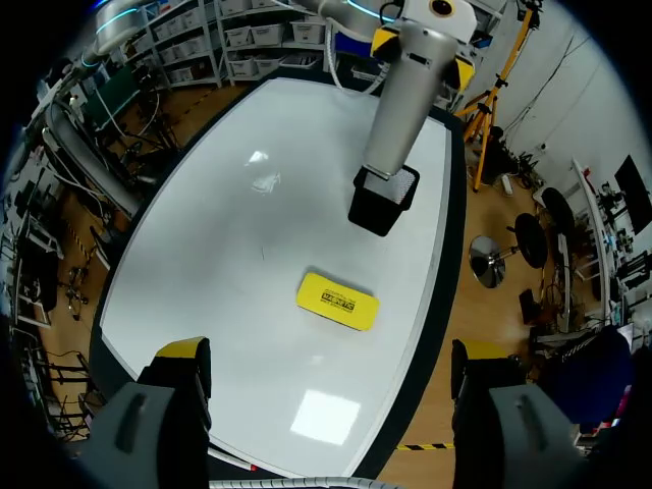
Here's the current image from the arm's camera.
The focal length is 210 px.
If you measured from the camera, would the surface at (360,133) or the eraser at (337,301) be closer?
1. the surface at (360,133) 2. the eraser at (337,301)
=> 2
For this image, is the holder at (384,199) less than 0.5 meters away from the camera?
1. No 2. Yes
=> 2
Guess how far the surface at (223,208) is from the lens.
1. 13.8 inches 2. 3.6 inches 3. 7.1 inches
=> 1
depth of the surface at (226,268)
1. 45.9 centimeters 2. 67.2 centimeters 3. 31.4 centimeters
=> 3
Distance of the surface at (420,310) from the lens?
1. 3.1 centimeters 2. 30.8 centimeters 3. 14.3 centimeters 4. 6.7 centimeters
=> 2
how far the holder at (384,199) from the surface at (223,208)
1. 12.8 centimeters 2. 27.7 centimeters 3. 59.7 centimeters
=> 2
